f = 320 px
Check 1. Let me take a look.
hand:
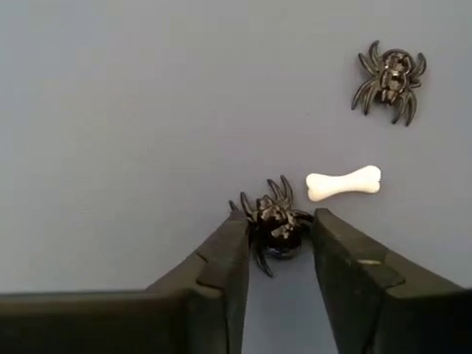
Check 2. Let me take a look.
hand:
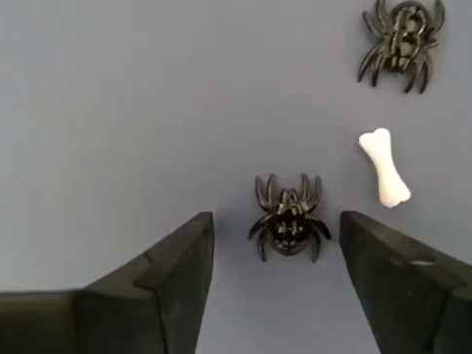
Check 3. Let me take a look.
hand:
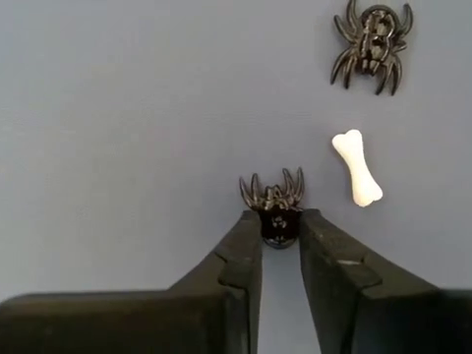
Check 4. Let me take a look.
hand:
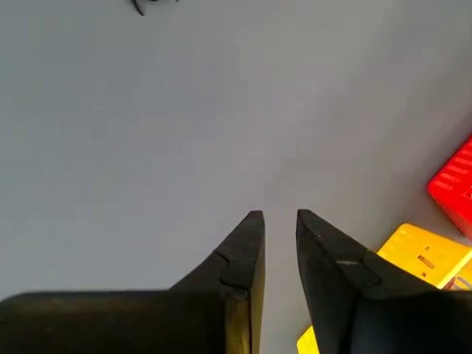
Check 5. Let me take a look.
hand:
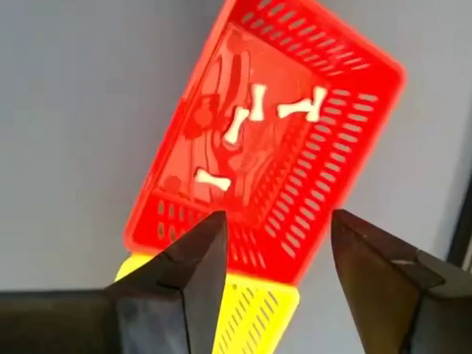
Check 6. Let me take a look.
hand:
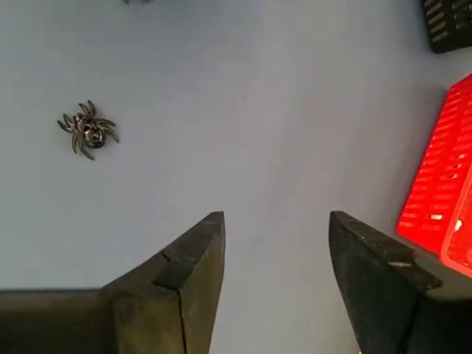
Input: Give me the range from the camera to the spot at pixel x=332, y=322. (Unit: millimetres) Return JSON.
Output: {"answer_mm": 219}
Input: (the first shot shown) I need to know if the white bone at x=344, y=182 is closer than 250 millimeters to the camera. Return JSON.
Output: {"answer": true}
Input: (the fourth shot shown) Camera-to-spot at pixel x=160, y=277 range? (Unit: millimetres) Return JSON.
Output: {"answer_mm": 195}
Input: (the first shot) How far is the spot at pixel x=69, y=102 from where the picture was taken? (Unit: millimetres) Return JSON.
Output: {"answer_mm": 124}
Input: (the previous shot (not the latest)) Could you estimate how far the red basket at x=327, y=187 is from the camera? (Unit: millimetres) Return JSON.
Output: {"answer_mm": 206}
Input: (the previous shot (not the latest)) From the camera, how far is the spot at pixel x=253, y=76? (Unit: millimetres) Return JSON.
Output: {"answer_mm": 215}
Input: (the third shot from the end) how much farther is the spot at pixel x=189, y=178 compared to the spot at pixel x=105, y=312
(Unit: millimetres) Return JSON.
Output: {"answer_mm": 143}
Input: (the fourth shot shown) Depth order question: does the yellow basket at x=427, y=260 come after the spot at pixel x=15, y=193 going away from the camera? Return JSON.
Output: {"answer": true}
